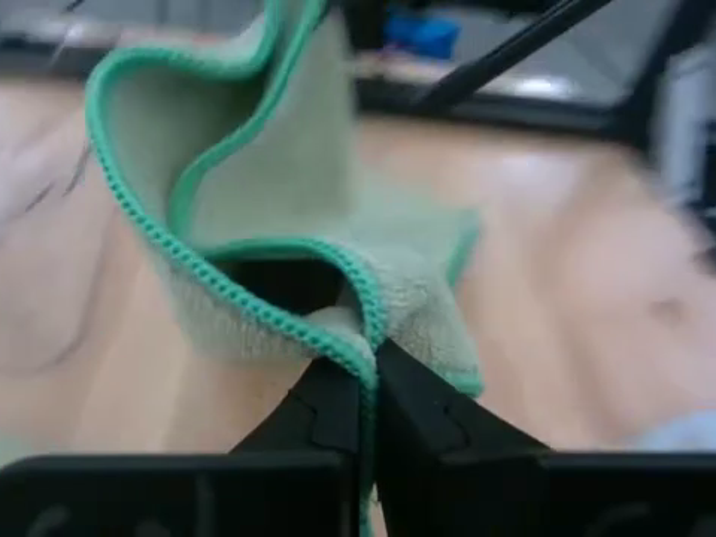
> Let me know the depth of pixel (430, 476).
61 millimetres
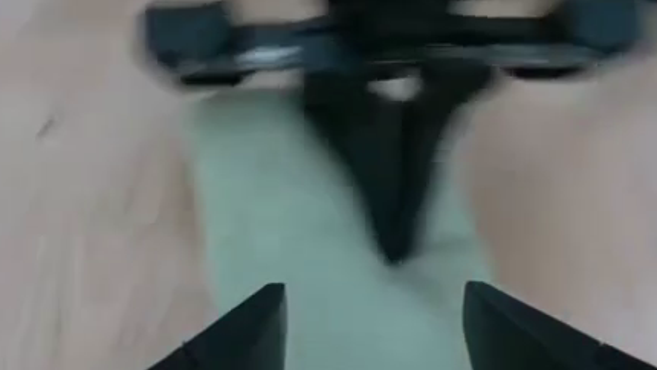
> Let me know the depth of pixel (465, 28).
177 millimetres
